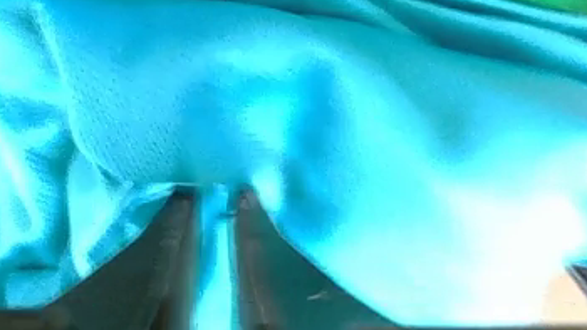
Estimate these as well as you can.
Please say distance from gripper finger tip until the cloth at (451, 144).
approx. 56 mm
